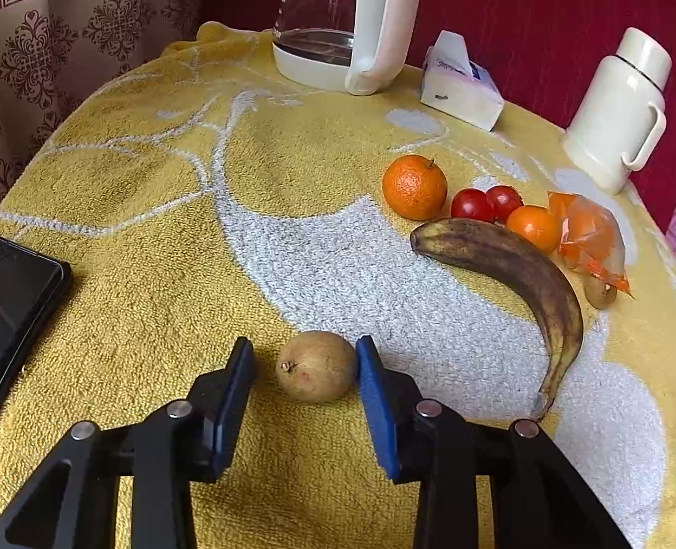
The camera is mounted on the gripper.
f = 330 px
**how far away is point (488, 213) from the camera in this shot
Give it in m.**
0.19

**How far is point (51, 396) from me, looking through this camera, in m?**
0.08

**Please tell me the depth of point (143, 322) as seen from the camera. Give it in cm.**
12

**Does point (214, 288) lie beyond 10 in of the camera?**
nope

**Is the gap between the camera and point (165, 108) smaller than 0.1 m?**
nope

